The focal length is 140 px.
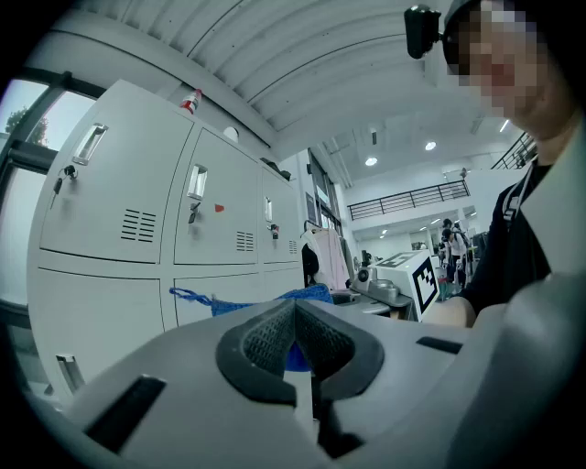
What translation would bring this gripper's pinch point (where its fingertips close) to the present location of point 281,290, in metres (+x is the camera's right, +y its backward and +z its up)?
(-0.059, -0.442, -0.188)

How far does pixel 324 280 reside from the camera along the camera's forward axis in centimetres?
126.3

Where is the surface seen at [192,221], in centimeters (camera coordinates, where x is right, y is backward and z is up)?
(-23.0, -27.3, 2.7)

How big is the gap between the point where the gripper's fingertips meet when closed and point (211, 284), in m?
0.308

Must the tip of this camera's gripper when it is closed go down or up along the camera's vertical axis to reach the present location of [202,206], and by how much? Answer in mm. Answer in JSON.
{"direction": "up", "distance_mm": 125}

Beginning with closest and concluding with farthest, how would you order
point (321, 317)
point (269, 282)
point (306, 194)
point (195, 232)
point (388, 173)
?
point (321, 317), point (195, 232), point (269, 282), point (306, 194), point (388, 173)

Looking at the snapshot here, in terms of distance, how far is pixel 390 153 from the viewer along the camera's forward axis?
404.1cm

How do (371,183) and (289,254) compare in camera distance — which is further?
(371,183)

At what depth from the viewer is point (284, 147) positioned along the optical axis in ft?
4.741

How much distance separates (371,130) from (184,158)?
491.5 centimetres

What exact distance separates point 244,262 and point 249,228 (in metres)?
0.118

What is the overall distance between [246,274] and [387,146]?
18.786 ft

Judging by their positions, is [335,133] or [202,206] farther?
[335,133]

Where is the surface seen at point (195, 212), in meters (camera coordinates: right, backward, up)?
(-0.250, -0.306, 0.052)

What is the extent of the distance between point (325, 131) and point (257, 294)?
1557 millimetres

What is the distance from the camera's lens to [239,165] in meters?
0.462

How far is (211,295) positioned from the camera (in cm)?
30.3

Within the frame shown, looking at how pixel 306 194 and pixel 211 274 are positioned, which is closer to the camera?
pixel 211 274

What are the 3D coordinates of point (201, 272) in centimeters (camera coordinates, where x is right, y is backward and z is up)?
(-22.7, -29.8, -9.7)

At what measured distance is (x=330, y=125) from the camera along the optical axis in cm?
118.4

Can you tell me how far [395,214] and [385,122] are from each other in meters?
3.610

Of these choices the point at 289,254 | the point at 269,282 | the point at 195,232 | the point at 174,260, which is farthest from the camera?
the point at 289,254

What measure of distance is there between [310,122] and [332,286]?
174.2 centimetres

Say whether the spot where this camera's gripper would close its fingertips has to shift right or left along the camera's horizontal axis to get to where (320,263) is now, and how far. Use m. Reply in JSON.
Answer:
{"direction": "right", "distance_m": 0.240}

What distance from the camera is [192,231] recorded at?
0.968 feet

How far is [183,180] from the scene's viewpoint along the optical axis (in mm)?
284

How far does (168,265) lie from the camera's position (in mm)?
234
